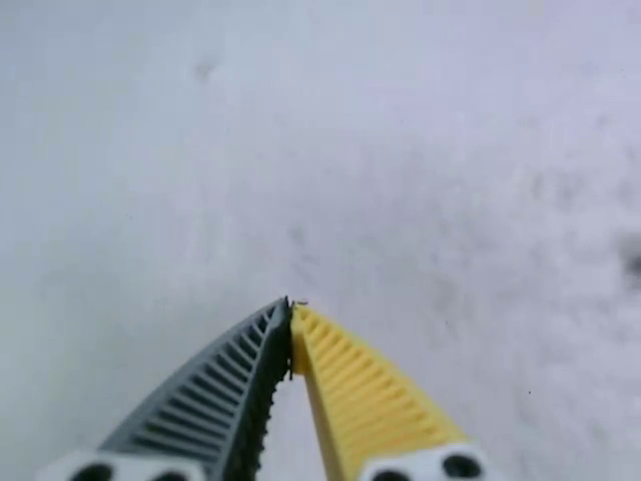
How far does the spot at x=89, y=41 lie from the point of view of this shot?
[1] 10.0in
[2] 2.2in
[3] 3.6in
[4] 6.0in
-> 1
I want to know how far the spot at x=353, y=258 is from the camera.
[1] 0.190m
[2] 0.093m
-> 1
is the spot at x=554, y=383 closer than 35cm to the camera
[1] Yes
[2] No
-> 1
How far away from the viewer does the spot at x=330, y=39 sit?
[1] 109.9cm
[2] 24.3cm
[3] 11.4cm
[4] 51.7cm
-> 2
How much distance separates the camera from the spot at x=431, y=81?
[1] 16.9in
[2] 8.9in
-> 2
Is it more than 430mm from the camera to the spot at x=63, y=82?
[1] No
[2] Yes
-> 1
